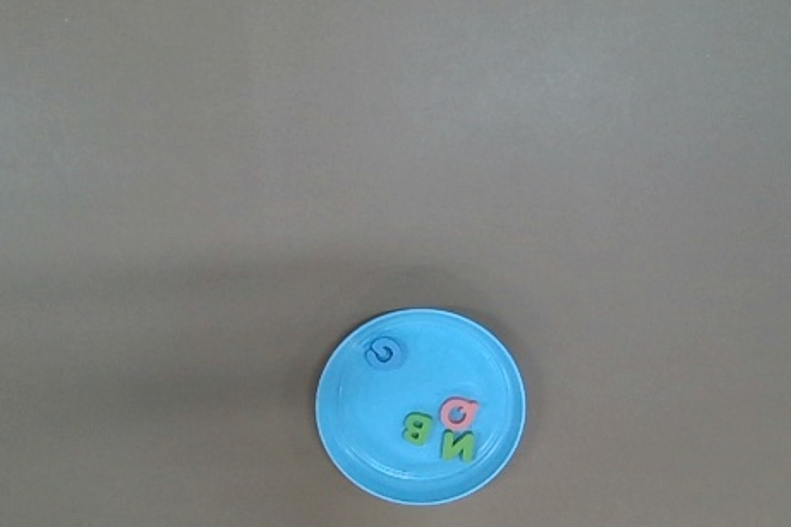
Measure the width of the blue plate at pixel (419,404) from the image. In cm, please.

Approx. 19.7 cm

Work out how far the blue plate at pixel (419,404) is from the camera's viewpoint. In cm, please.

Approx. 64.8 cm

